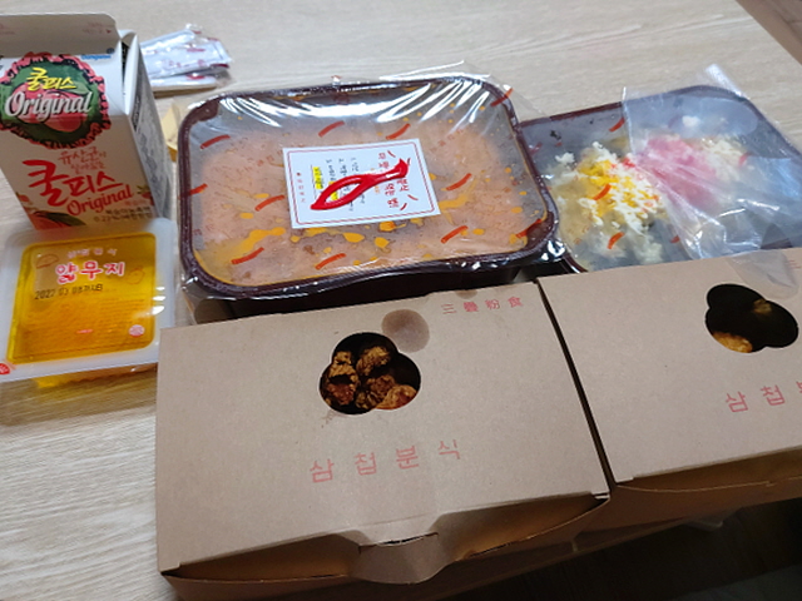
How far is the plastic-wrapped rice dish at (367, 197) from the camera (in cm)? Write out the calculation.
Opposite edges: (179, 235), (554, 204)
Real size ≈ 24.5 cm
Size in pixels = √((554 − 179)² + (235 − 204)²) = 376 px
Focal length ≈ 580 px
Depth = focal length × real size ÷ size in pixels = 580 × 24.5 ÷ 376 = 37.8 cm
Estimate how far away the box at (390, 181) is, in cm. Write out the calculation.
Opposite edges: (178, 236), (551, 195)
Real size ≈ 24.4 cm
Size in pixels = √((551 − 178)² + (236 − 195)²) = 375 px
Depth = focal length × real size ÷ size in pixels = 580 × 24.4 ÷ 375 = 37.7 cm
